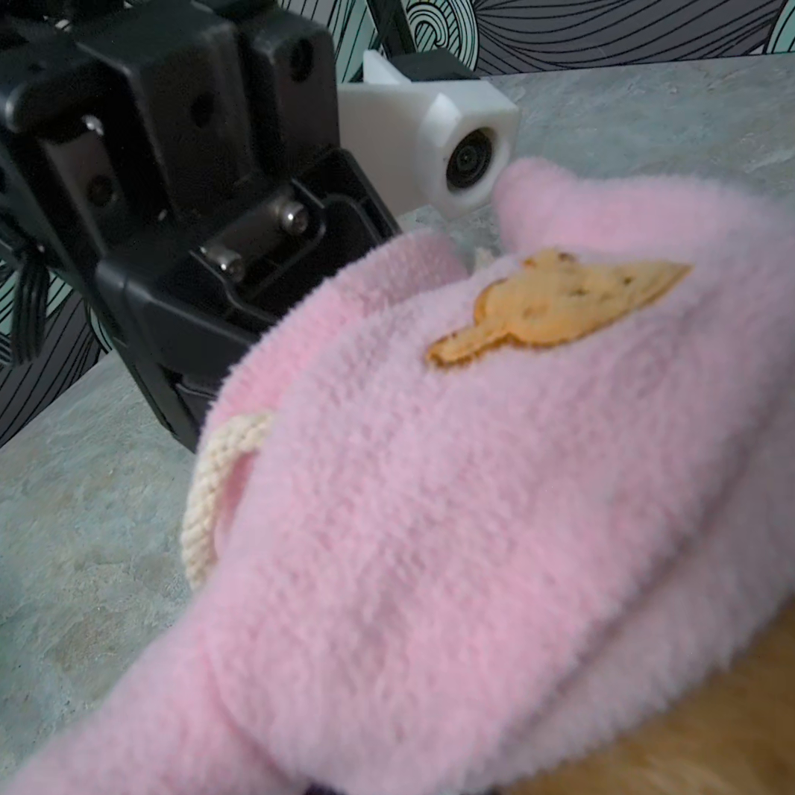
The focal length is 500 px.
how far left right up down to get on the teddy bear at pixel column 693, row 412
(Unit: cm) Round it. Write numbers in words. right three centimetres; up seven centimetres
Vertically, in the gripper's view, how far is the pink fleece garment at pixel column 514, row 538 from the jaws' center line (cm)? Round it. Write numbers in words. up five centimetres
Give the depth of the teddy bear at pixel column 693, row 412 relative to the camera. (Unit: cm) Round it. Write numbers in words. six centimetres
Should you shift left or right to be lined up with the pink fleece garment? right
